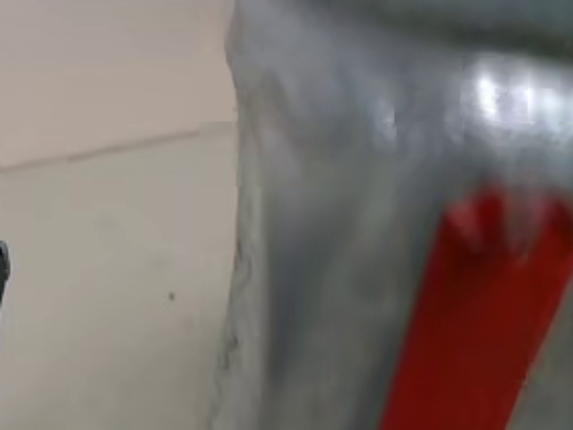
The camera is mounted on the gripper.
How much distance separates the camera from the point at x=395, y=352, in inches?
around 2.5 inches

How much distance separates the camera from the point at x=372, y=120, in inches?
around 2.3 inches

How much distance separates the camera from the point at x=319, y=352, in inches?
around 2.6 inches

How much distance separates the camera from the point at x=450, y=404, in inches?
around 2.4 inches

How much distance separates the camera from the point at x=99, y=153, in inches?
around 9.4 inches

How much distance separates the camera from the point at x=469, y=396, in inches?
around 2.4 inches

